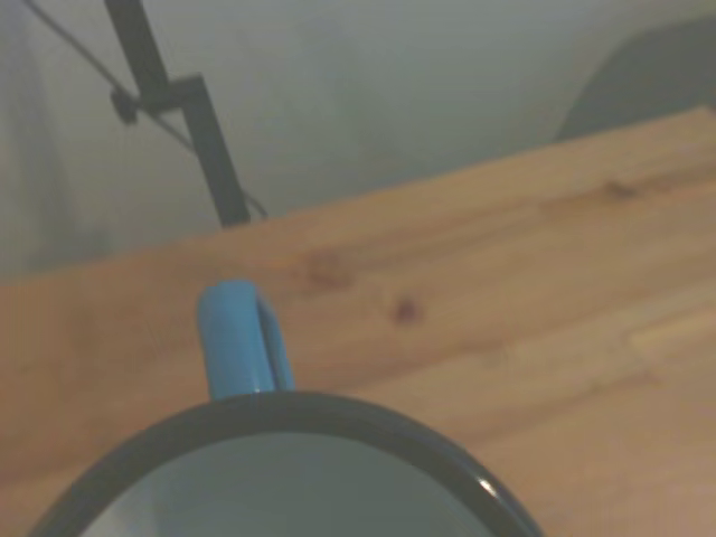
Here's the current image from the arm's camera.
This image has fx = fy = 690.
Q: ok so pixel (100, 196) and pixel (171, 333), which one is further away from the camera in this shot
Answer in a sentence.
A: Measured from the camera, the farther of pixel (100, 196) and pixel (171, 333) is pixel (100, 196).
Q: How do pixel (31, 21) and pixel (679, 282) compare, which is closer to the camera? Answer in a sentence.
A: Of the two, pixel (31, 21) and pixel (679, 282), the one nearest the camera is pixel (679, 282).
Q: Between pixel (597, 464) and pixel (568, 250), which is nearer the lens? Answer in a sentence.
A: Looking at pixel (568, 250) and pixel (597, 464), what sits nearer the lens is pixel (597, 464).
Q: distance from camera to pixel (377, 36), in centimeters? No need to be exact. Answer in a sentence.
A: In camera coordinates, pixel (377, 36) has a depth of 77 centimetres.
Q: Tell me the distance between pixel (679, 282) and pixel (377, 36). Report lengths in centimeters. No need to be exact. Answer in a sentence.
A: Measured in 3D, the distance from pixel (679, 282) to pixel (377, 36) is 46 centimetres.
